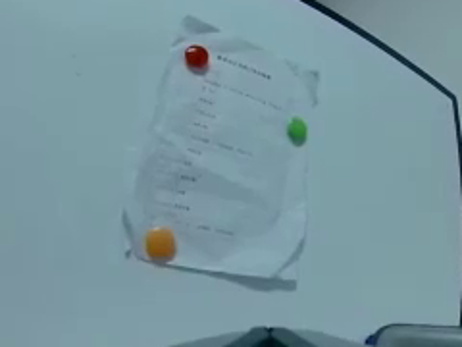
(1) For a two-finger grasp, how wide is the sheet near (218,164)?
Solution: 0.198 metres
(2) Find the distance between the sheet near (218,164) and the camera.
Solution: 0.322 metres
